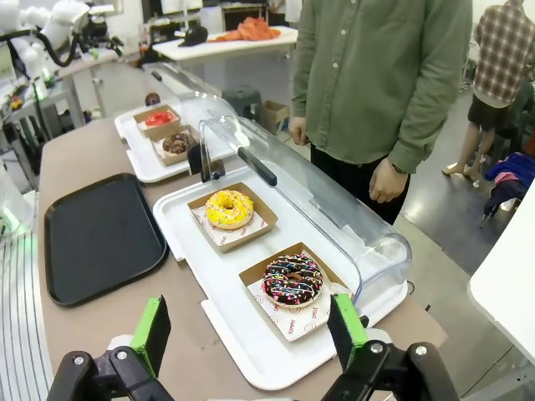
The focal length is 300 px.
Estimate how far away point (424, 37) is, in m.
0.475
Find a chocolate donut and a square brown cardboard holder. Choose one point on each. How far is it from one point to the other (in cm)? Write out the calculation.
Chocolate donut: pixel (292, 280), depth ≈ 45.3 cm
Square brown cardboard holder: pixel (262, 209), depth ≈ 59.5 cm
Offset across the image ≈ 11.8 cm
Depth offset = 59.5 - 45.3 = 14.2 cm
Straight-line distance = sqrt(offset across the image^2 + depth offset^2) = sqrt(11.8^2 + 14.2^2) = 18.5 cm
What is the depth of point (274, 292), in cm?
44.8
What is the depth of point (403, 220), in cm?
170.7
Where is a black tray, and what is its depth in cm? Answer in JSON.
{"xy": [104, 241], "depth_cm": 56.5}
